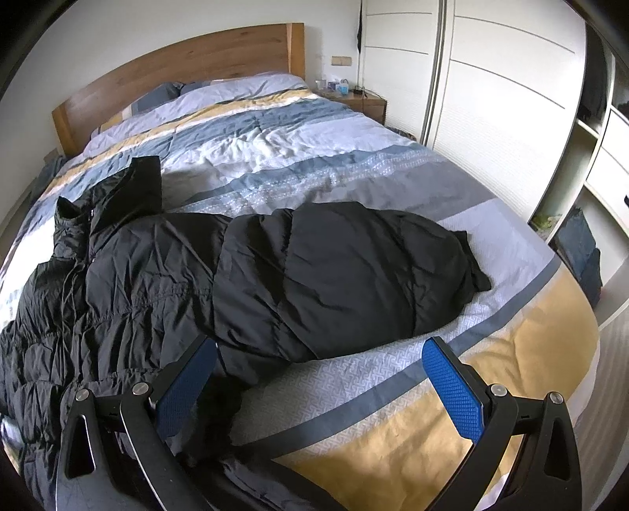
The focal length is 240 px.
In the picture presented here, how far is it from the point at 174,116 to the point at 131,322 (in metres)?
1.21

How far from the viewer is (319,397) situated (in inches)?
8.16

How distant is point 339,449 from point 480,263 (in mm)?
312

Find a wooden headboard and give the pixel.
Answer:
(177, 67)

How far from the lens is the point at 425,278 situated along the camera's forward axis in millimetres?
241

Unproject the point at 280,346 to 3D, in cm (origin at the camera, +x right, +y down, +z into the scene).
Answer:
(-3.5, 7.0, 20.6)

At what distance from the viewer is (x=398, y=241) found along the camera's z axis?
259mm

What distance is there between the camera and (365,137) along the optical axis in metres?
0.57

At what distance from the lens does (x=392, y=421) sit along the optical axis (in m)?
0.19

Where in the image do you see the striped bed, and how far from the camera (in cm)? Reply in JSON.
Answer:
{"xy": [295, 157], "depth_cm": 49.2}

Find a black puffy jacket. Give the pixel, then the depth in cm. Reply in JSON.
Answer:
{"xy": [157, 275], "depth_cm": 24.5}

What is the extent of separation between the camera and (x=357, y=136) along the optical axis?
1.915ft

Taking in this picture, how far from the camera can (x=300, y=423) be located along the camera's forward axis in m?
0.19

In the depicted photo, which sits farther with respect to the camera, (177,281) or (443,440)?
(177,281)

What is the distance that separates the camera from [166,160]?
0.56 metres

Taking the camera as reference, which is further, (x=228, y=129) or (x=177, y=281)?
(x=228, y=129)

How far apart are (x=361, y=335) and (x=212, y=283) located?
0.16 metres

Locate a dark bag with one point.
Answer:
(582,252)

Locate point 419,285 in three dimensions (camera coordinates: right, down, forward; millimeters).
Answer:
(104, 19, 238)

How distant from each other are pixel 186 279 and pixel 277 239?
4.39 inches

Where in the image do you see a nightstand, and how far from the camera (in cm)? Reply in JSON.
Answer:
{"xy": [362, 102], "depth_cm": 133.9}

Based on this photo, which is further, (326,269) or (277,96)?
(277,96)
